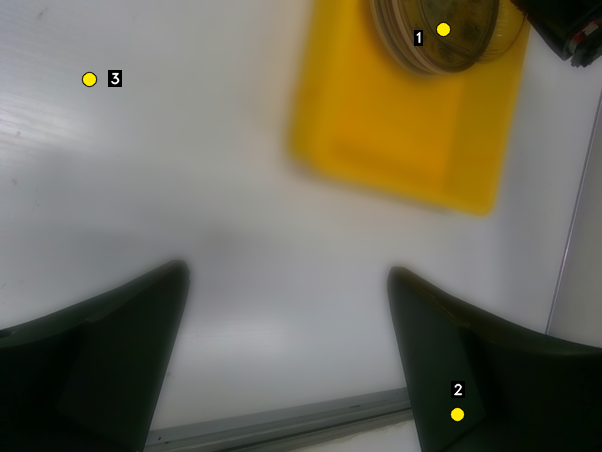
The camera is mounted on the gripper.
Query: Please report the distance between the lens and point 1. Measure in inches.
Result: about 13.6 in
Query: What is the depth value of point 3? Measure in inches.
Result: about 8.9 in
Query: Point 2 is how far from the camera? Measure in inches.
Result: about 3.2 in
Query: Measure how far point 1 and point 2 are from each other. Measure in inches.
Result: about 14.3 in
